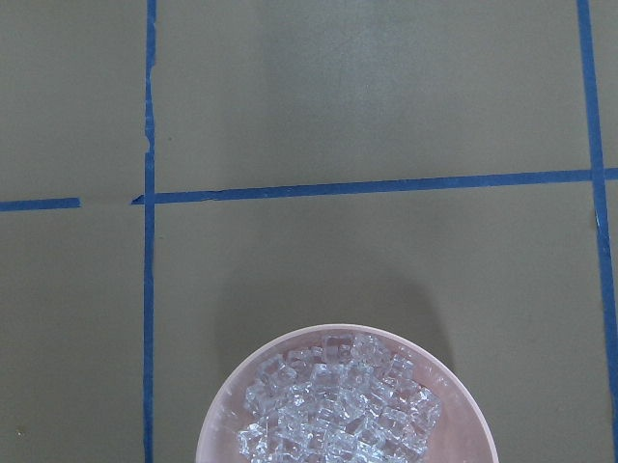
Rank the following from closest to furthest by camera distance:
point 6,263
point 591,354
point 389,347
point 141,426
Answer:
1. point 389,347
2. point 591,354
3. point 141,426
4. point 6,263

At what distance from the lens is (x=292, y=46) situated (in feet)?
1.401

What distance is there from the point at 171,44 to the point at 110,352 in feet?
1.003

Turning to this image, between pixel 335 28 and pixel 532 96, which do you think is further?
pixel 335 28

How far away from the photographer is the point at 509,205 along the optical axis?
15.41 inches

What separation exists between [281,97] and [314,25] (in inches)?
3.01

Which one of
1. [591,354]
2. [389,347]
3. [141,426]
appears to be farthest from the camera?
[141,426]

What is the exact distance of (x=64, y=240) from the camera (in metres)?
0.439

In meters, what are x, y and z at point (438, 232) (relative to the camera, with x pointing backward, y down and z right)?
(-0.397, 0.003, 0.114)

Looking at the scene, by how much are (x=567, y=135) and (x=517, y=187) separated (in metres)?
0.063

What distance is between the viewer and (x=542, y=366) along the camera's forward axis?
1.240 feet

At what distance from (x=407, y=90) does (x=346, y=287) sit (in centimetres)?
19.0

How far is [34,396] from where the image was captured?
1.411ft

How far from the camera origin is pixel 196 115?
1.421 feet

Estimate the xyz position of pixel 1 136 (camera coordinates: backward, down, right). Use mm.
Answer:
(-456, -96, -317)

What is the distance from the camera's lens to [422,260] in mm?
397

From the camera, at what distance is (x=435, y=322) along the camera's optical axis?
39.1 centimetres

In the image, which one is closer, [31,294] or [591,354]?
[591,354]

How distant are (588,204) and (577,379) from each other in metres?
0.149

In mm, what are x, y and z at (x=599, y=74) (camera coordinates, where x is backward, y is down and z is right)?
(-391, -137, 254)

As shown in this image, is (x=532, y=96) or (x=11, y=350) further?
(x=11, y=350)

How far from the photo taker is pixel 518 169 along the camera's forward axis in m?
0.393

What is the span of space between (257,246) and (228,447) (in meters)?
0.169
